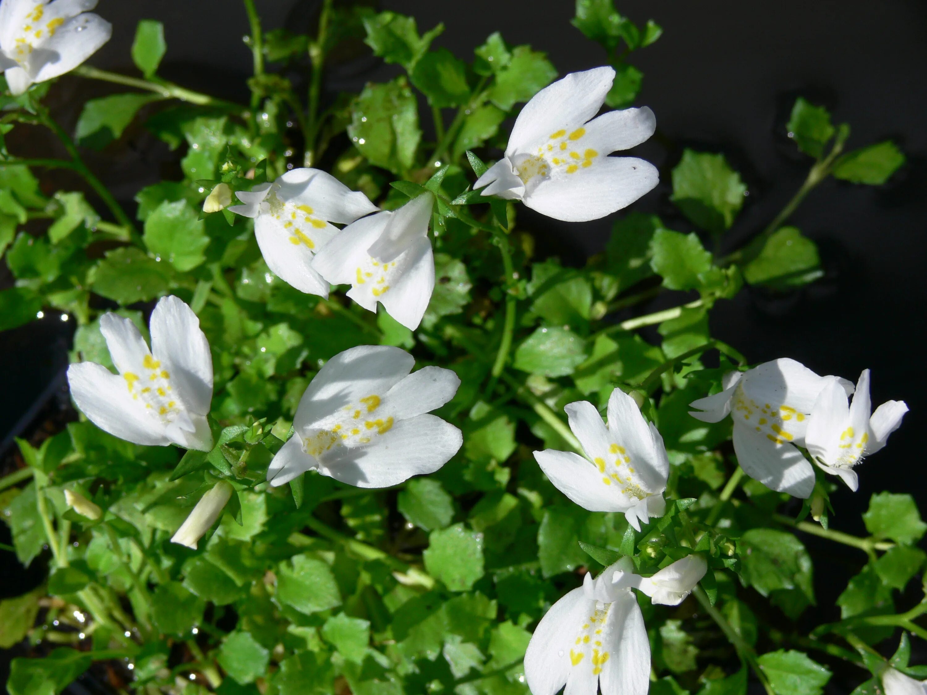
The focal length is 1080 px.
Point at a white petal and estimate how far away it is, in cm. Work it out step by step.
Position in the image: (395, 454)
Edge pixels: (321, 473), (462, 435)
Apparent size = √((462 - 321)² + (473 - 435)²) = 146 px
Actual size ≈ 1.4 cm
Distance from the camera = focal length × actual size / apparent size = 1080 × 1.4 / 146 = 10.4 cm
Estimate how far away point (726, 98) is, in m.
0.146
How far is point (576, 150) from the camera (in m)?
0.103
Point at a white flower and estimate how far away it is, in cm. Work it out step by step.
Position in the image: (371, 421)
Edge pixels: (271, 461), (456, 391)
Apparent size = √((456 - 271)² + (461 - 391)²) = 198 px
Actual size ≈ 1.9 cm
Distance from the camera = focal length × actual size / apparent size = 1080 × 1.9 / 198 = 10.4 cm
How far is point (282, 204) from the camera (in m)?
0.109
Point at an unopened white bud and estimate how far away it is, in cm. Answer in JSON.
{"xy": [203, 515], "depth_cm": 9.8}
